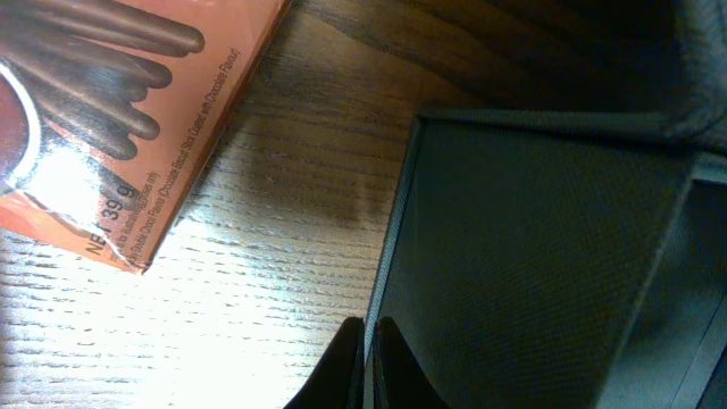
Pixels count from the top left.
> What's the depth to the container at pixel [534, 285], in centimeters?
6.7
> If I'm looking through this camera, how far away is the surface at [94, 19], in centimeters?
6.6
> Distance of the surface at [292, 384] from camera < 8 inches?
yes
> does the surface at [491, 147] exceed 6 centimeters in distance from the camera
yes
